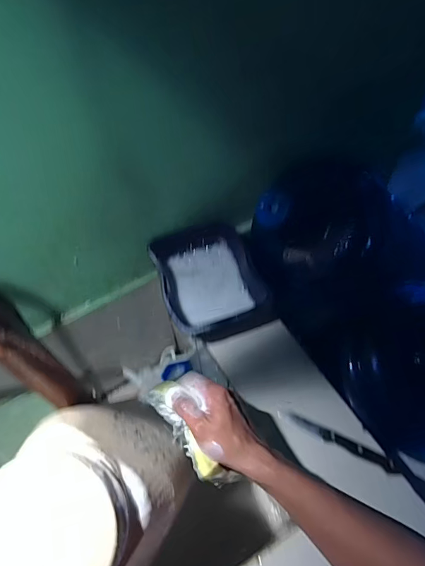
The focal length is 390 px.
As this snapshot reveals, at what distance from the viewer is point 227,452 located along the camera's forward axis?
414 millimetres

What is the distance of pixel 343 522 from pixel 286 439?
213 mm

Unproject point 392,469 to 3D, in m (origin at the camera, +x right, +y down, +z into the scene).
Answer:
(0.254, 0.263, 0.556)

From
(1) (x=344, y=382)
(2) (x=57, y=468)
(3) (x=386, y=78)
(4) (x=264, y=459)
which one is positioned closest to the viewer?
(2) (x=57, y=468)

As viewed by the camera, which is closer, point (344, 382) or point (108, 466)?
point (108, 466)

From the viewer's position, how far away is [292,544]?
527 mm

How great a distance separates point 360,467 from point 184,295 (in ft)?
1.247

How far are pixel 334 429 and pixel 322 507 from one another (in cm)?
22.0

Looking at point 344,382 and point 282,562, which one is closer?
point 282,562

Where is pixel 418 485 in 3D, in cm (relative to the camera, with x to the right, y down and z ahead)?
(36.5, 35.8, 69.8)

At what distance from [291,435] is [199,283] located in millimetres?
294

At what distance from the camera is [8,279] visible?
583 millimetres

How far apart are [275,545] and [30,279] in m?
0.518

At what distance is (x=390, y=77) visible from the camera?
2.559 ft

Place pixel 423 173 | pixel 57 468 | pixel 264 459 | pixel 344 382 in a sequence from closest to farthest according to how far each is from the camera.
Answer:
pixel 57 468, pixel 264 459, pixel 344 382, pixel 423 173

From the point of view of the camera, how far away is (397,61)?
0.761 metres

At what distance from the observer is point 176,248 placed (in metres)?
0.747

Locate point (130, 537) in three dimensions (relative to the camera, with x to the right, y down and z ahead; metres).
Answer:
(-0.072, 0.221, 0.343)

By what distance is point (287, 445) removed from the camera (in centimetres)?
58.5

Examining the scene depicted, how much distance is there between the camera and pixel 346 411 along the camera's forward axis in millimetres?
606

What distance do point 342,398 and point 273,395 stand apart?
0.107 metres

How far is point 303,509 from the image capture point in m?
0.390
